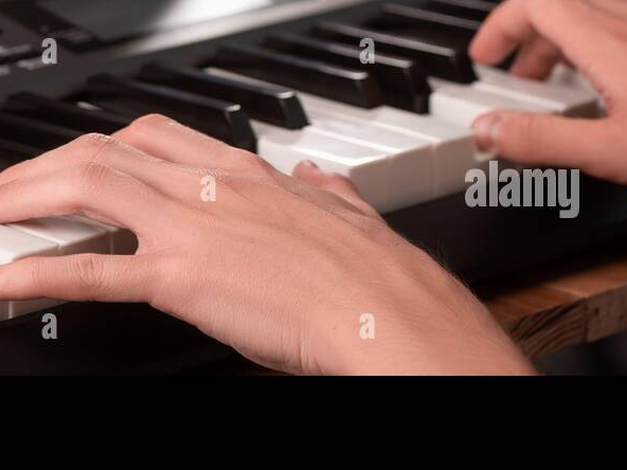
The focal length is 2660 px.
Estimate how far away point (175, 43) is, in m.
1.063
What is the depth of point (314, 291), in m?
0.839
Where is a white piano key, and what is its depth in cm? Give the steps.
Pixel: (355, 148)
Edge pixels: (205, 71), (434, 178)
Size in the image = √((434 − 205)² + (178 − 71)²) = 253 px
Real size ≈ 9.2 cm
Distance = focal length × real size / size in the image = 2660 × 9.2 / 253 = 96.7 cm
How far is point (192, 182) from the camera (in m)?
0.874
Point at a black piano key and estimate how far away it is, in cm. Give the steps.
Pixel: (174, 107)
Edge pixels: (86, 82), (255, 133)
Size in the image = √((255 − 86)² + (133 − 82)²) = 177 px
Real size ≈ 6.6 cm
Distance = focal length × real size / size in the image = 2660 × 6.6 / 177 = 99.2 cm
